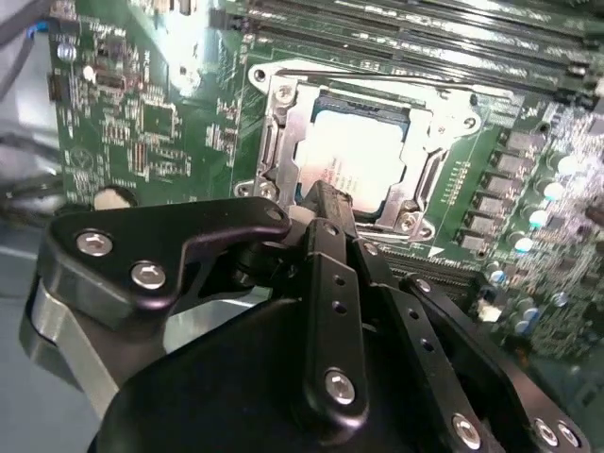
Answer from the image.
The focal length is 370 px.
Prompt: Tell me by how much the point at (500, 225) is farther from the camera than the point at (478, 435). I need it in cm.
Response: 12.0

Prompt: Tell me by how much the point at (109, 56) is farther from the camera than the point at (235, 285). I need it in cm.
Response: 5.3

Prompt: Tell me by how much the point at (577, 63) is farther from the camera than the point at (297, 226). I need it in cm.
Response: 2.6

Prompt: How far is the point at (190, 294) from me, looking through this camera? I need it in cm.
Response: 9.5

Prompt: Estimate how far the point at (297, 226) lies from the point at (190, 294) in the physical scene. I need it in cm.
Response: 4.1

